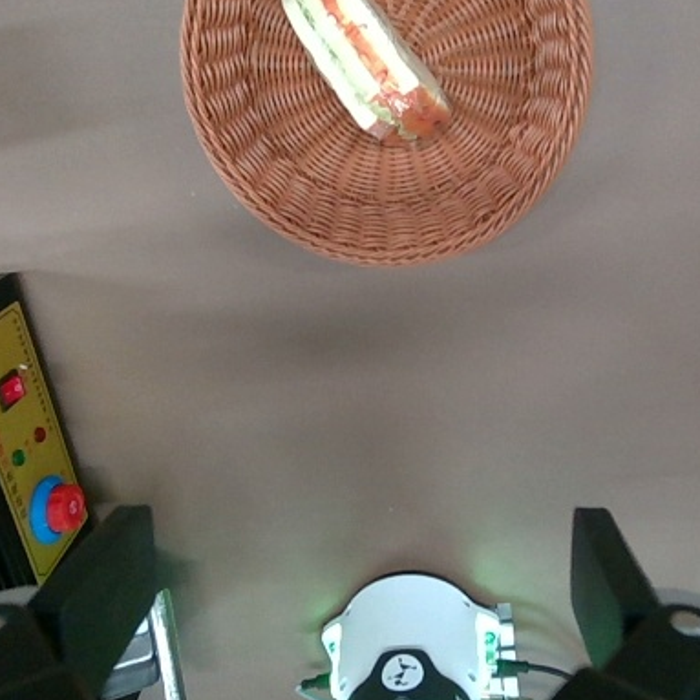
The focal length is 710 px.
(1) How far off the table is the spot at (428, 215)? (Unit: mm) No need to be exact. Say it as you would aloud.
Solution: Twenty-six millimetres
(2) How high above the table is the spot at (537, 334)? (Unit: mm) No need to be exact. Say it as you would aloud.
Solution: Zero millimetres
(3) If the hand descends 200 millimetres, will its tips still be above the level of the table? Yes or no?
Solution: Yes
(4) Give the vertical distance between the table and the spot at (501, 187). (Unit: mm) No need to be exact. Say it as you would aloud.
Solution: Thirty-six millimetres
